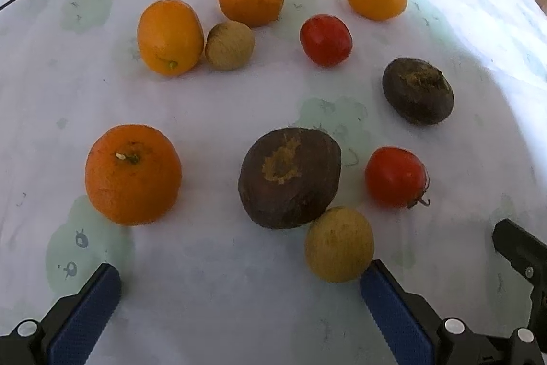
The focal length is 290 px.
Tell me if the large dark fruit at pixel (x=289, y=178) would slide into a 0.015 m opening without touching the sides. Return JSON.
Answer:
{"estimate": false}
If you measured straight from the glossy red tomato at pixel (x=395, y=176) to the white printed tablecloth at pixel (x=223, y=343) with a ruler, what would you get (metres)? Return JSON.
Answer:
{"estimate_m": 0.094}
How far is it from the large dark fruit at pixel (x=289, y=178) over to the dimpled orange at pixel (x=133, y=175) (metres)? Return JSON.
Answer:
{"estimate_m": 0.054}
